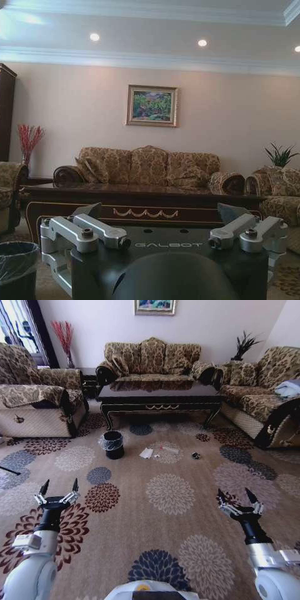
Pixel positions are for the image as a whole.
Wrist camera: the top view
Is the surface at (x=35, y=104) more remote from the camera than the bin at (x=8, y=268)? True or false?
True.
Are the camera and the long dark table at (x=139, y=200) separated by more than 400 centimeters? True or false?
False.
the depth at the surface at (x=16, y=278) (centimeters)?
100.4
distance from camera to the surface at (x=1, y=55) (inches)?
144.9
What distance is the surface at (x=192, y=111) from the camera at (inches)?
147.0
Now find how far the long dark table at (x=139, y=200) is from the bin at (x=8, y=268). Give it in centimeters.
82.7
